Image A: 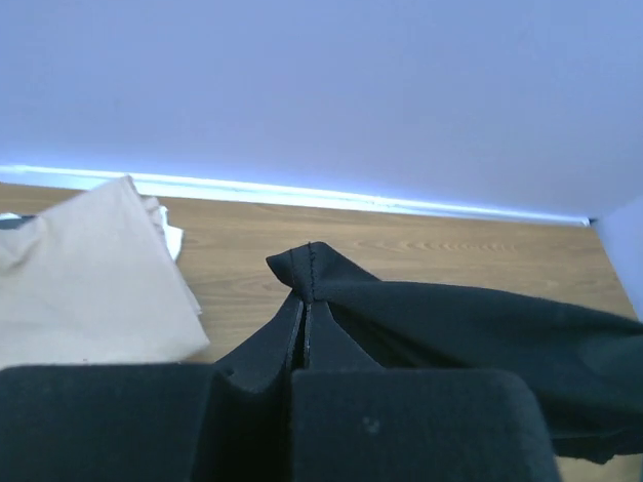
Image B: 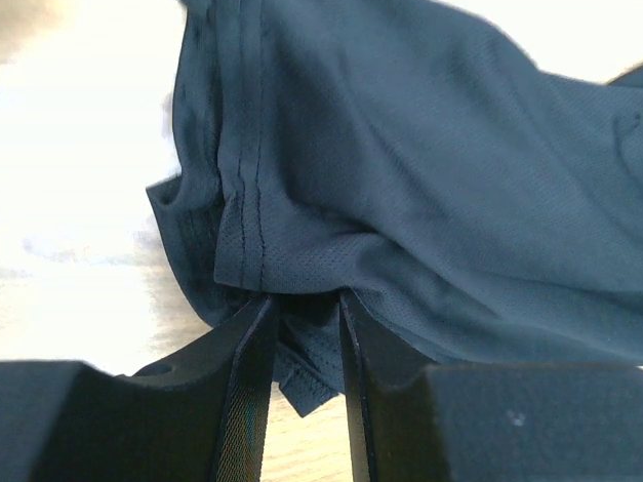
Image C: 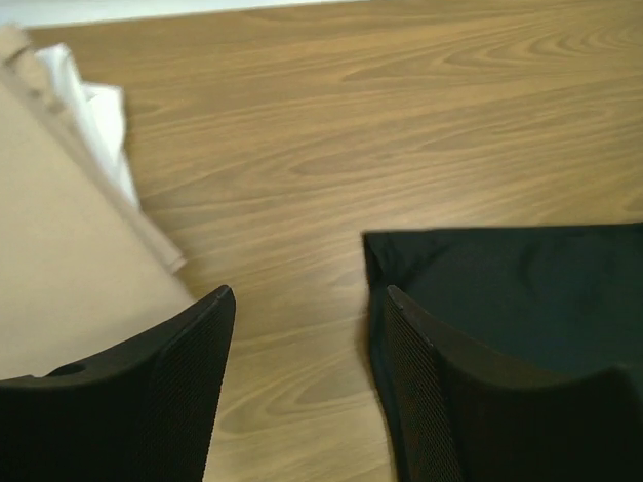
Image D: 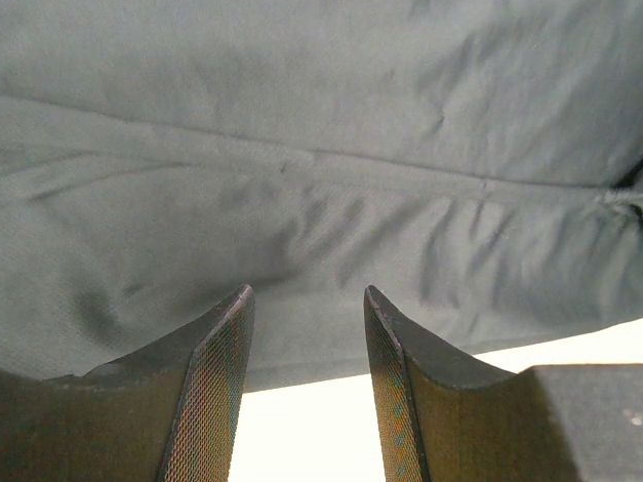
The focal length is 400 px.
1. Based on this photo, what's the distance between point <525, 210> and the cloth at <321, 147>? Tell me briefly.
About 13.7 cm.
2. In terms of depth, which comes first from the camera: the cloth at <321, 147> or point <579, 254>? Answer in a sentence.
It's the cloth at <321, 147>.
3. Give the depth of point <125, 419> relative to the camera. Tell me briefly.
Roughly 5.5 cm from the viewpoint.
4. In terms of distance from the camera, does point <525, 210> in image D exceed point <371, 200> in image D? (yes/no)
yes
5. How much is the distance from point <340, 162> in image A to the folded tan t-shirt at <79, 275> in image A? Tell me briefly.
Just about 38.3 cm.
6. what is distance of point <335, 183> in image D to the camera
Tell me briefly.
About 18.1 cm from the camera.
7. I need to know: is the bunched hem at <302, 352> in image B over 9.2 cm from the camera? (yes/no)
yes
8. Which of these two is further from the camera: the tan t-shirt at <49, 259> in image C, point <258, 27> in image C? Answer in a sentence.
The more distant is point <258, 27> in image C.
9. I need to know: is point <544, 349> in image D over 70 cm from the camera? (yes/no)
no
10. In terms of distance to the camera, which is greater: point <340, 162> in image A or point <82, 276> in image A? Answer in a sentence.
Point <340, 162> in image A, it's more distant.
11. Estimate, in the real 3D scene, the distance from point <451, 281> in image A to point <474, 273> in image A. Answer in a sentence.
It comes to 5.5 cm.
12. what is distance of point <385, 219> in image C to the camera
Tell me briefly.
Depth: 32.6 cm.
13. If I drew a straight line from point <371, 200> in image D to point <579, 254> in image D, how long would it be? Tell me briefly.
Somewhere around 17.3 cm.
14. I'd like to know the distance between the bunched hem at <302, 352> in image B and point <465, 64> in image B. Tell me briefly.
12.4 cm or so.
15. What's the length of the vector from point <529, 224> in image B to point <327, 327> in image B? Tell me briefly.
Looks like 9.2 cm.
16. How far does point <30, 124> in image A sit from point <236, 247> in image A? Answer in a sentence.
My estimate is 29.2 cm.
